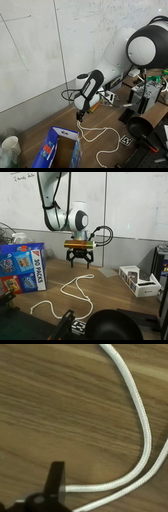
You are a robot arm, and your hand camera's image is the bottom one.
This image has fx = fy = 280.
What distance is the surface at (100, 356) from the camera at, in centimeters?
It's about 23.6 cm away.

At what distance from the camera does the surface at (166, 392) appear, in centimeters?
I'd estimate 24.5 cm.

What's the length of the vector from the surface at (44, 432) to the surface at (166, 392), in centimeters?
approx 11.4 cm

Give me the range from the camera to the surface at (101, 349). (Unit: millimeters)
Roughly 235 mm.

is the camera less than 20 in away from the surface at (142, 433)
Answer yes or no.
yes

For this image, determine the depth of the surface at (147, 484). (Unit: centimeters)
That's 27.1 cm.

